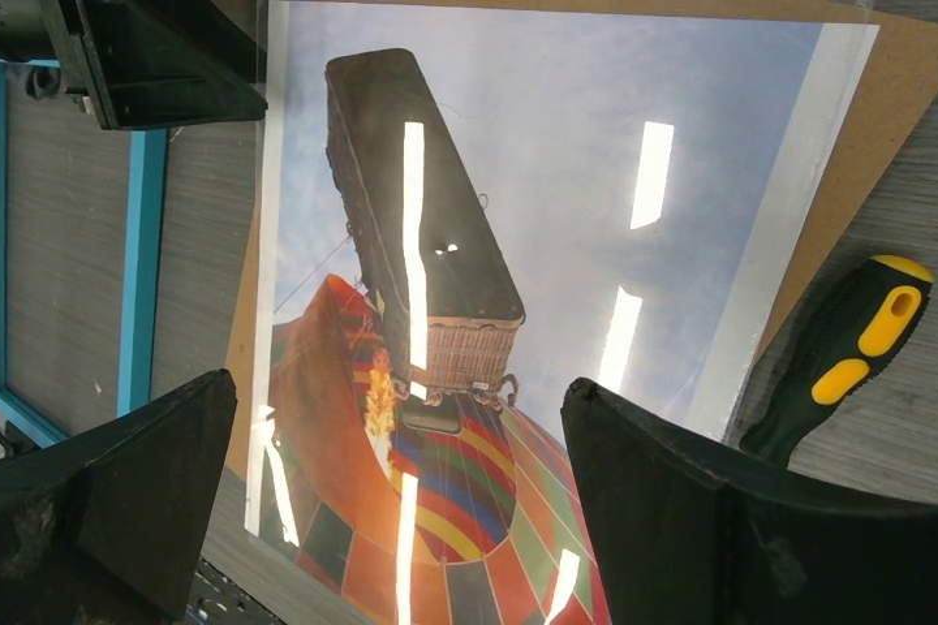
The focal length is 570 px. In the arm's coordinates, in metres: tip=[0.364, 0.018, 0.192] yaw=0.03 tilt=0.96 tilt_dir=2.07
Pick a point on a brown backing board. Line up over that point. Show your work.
Brown backing board: at (919, 51)
Spot straight below the gripper: (573, 338)
Error right in the picture ~ 0.125 m
Error up in the picture ~ 0.111 m
Picture right, in the arm's axes = (cos(yaw), sin(yaw)) = (cos(0.03), sin(0.03)) = (1.000, 0.030)
Picture up, in the arm's axes = (-sin(yaw), cos(yaw)) = (-0.030, 1.000)
Move = error right * picture right + error up * picture up = 0.125 * (1.000, 0.030) + 0.111 * (-0.030, 1.000) = (0.122, 0.115) m
New position = tip + move = (0.364, 0.018) + (0.122, 0.115) = (0.486, 0.133) m
Length of the move = sqrt(0.122**2 + 0.115**2) = 0.168 m
Lined up already (within 0.02 m)? 0.168 >= 0.02, so no
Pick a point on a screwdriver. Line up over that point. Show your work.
Screwdriver: at (857, 331)
Spot straight below the gripper: (573, 338)
Error right in the picture ~ 0.113 m
Error up in the picture ~ 0.009 m
Picture right, in the arm's axes = (cos(yaw), sin(yaw)) = (cos(0.03), sin(0.03)) = (1.000, 0.030)
Picture up, in the arm's axes = (-sin(yaw), cos(yaw)) = (-0.030, 1.000)
Move = error right * picture right + error up * picture up = 0.113 * (1.000, 0.030) + 0.009 * (-0.030, 1.000) = (0.113, 0.012) m
New position = tip + move = (0.364, 0.018) + (0.113, 0.012) = (0.477, 0.030) m
Length of the move = sqrt(0.113**2 + 0.012**2) = 0.114 m
Lined up already (within 0.02 m)? 0.114 >= 0.02, so no
